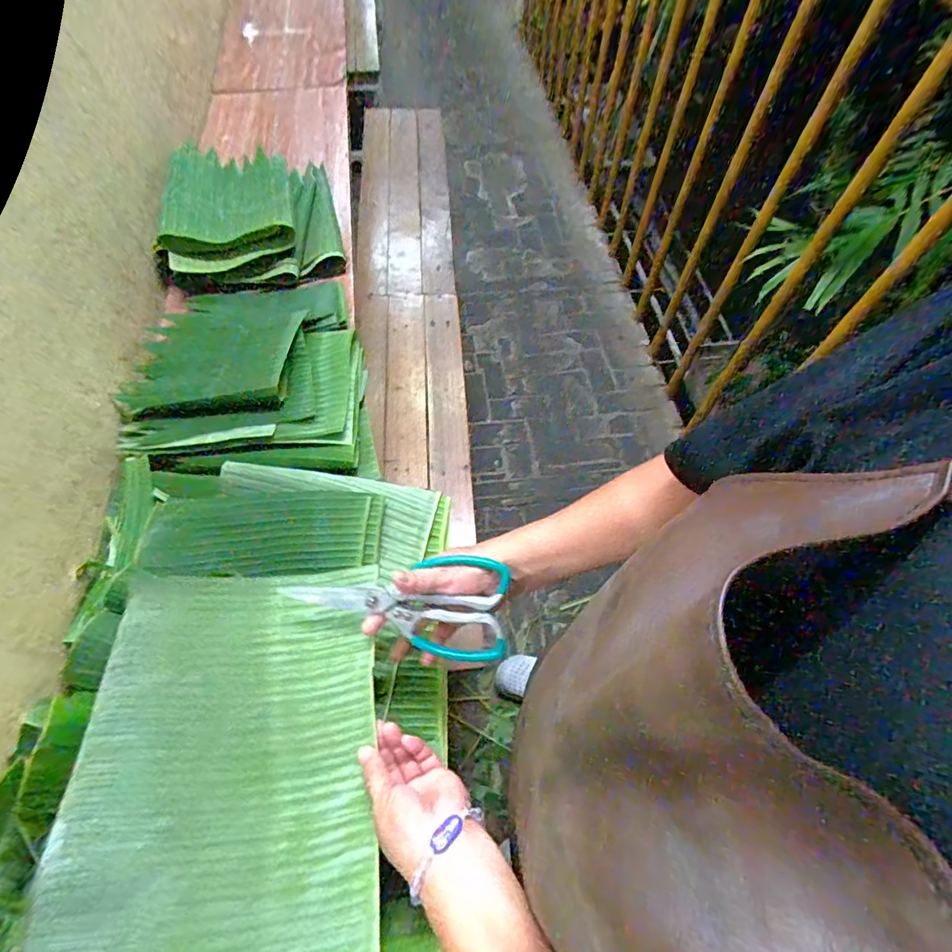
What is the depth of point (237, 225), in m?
0.80
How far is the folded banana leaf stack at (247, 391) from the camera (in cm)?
70.0
